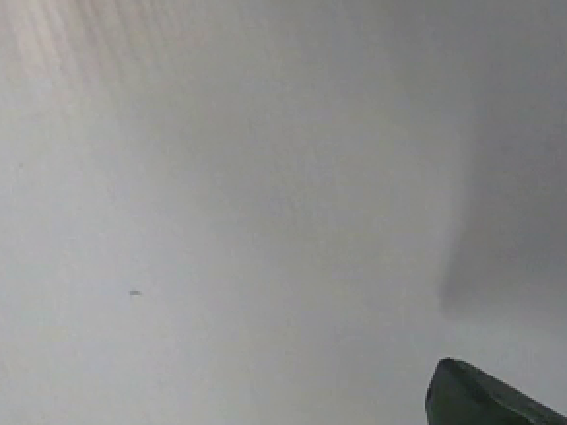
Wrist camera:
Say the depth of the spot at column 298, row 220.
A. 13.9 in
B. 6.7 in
B
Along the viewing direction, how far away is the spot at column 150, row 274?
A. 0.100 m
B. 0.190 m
B
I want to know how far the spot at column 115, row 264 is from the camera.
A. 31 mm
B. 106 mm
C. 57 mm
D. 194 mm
D
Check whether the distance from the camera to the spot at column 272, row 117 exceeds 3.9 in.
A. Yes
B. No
A
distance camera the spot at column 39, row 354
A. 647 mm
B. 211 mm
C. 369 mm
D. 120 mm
B
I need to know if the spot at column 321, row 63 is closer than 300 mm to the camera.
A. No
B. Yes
B
